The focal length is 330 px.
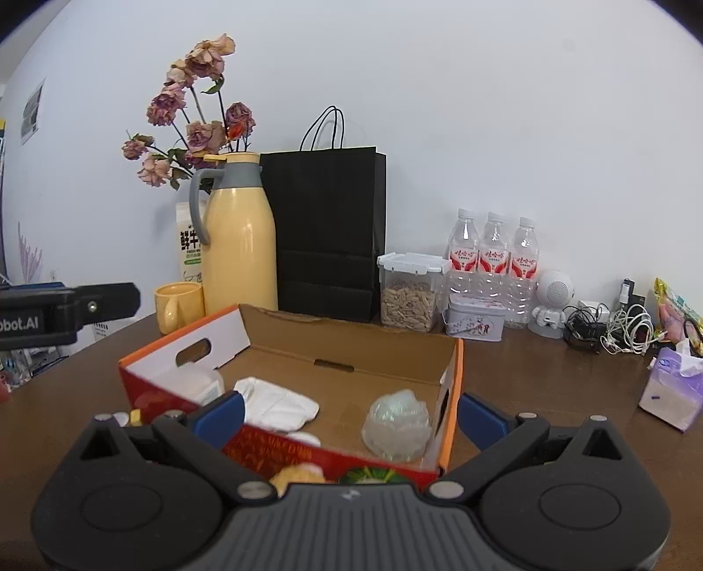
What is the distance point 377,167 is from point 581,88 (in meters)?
0.511

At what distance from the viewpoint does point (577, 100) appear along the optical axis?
1.489 ft

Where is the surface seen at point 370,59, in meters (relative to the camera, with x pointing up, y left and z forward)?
(0.563, -0.040, 0.548)

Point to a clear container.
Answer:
[193, 382]

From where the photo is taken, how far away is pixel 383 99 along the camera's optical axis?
0.578m

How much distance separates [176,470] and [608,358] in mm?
680

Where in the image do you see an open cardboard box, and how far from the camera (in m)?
(351, 346), 0.436 m

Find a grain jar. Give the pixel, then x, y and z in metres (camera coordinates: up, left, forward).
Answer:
[408,291], at (0.045, -0.098, 0.567)

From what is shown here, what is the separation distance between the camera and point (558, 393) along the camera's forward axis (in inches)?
15.11

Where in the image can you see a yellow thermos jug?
(239, 245)

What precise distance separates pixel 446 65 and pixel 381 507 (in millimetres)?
752

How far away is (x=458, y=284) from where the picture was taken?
2.019ft

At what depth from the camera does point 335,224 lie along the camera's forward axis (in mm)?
588

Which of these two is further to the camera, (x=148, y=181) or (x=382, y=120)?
(x=382, y=120)

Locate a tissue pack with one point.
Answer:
(672, 387)

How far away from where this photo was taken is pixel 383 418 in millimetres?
268

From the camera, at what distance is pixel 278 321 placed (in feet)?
1.523

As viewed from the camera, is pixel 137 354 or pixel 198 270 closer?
pixel 137 354

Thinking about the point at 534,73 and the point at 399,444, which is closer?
the point at 399,444

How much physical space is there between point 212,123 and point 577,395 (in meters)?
0.766

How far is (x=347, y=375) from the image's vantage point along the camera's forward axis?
0.430 metres

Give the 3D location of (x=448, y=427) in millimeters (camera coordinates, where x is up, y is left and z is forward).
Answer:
(-81, -71, 225)

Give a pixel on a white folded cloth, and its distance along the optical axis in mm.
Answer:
(276,402), 349 mm
